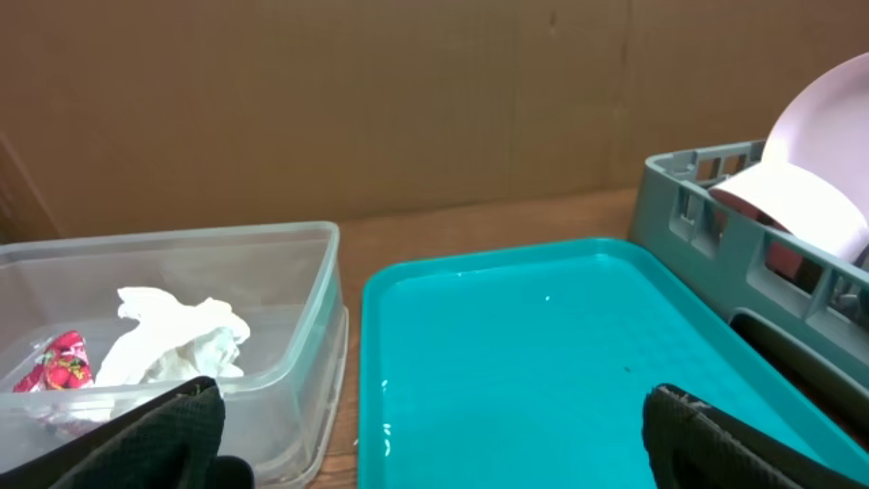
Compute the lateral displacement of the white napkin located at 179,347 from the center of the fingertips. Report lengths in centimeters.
Left by 18.9 cm
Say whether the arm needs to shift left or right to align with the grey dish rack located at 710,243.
Right
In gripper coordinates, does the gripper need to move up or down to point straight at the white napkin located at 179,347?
Down
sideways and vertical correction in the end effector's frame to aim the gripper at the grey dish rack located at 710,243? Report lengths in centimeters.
Right by 24.2 cm, down by 9.6 cm
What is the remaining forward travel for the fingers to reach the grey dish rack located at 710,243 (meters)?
0.278 m
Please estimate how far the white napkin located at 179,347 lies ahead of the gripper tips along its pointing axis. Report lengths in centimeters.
18.7 cm
